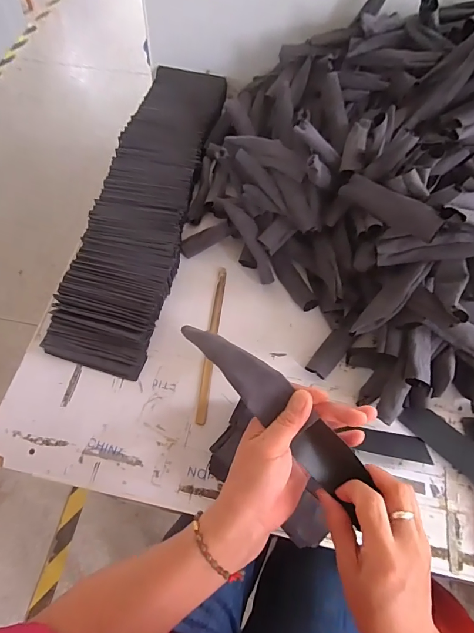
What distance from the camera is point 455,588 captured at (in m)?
1.076

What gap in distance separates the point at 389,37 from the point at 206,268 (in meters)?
0.495

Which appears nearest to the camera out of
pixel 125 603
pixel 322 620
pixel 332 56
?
pixel 125 603

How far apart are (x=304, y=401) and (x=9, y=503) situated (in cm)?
122.4

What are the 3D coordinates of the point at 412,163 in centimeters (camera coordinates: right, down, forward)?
(23.1, -20.0, 54.2)

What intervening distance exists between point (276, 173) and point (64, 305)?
38.3cm

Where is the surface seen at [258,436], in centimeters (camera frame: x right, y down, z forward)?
(1.8, 10.5, 32.0)

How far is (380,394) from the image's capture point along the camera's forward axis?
53.0 cm

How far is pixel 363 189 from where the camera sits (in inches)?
21.83

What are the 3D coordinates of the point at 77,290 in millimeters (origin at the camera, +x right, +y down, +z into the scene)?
(-249, -38, 572)

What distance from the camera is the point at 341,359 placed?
1.922 feet

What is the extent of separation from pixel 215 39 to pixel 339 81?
327mm

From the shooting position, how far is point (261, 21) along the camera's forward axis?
2.722 ft

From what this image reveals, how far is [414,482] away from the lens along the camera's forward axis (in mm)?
498

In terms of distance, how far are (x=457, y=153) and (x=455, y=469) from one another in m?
0.478

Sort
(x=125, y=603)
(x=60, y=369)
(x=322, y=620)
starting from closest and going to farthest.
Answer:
(x=125, y=603)
(x=322, y=620)
(x=60, y=369)

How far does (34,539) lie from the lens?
41.72 inches

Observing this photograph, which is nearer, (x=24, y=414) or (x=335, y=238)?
(x=24, y=414)

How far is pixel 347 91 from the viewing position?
70.7 cm

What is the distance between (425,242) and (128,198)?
1.588ft

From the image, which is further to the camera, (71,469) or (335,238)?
(335,238)

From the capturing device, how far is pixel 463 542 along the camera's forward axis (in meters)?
0.464

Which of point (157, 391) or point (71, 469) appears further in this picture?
point (157, 391)
